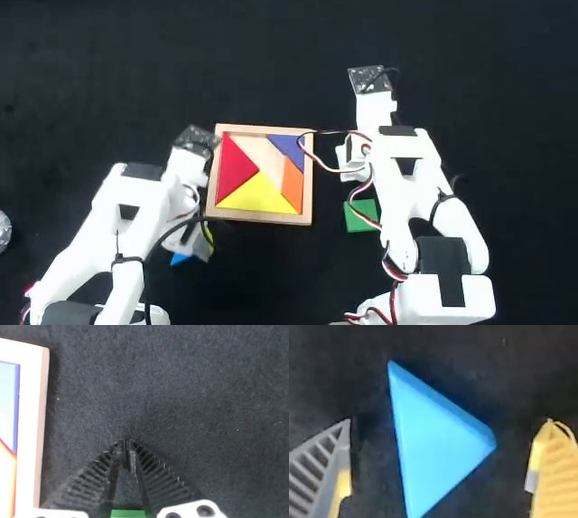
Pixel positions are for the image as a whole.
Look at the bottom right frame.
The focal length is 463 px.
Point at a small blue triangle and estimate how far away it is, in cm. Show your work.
Location: (436, 440)
Edges: (398, 443), (492, 431)
Apparent size = sqrt((492 - 398)**2 + (443 - 431)**2) = 95 px
Actual size ~ 2.6 cm
Distance from the camera = focal length * actual size / apparent size = 463 * 2.6 / 95 = 12.7 cm
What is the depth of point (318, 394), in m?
0.123
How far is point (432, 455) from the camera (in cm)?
12.0
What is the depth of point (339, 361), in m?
0.118
